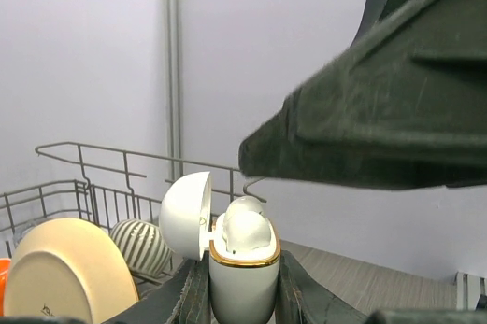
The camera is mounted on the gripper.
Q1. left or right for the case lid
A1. Looks like left.

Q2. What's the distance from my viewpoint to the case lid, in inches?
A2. 4.2 inches or so.

